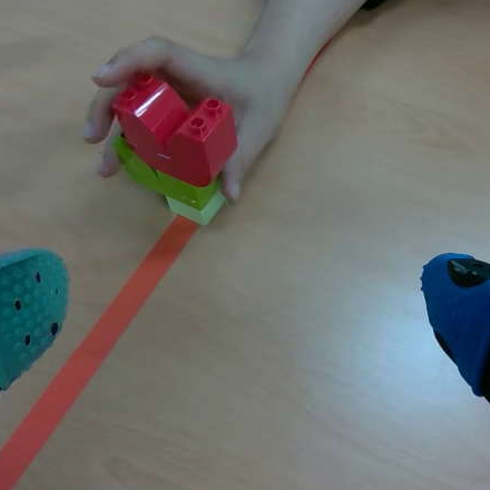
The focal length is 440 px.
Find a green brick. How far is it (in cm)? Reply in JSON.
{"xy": [196, 196], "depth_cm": 29.3}
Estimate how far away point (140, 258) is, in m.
0.317
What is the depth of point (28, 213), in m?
0.336
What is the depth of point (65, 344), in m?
0.286
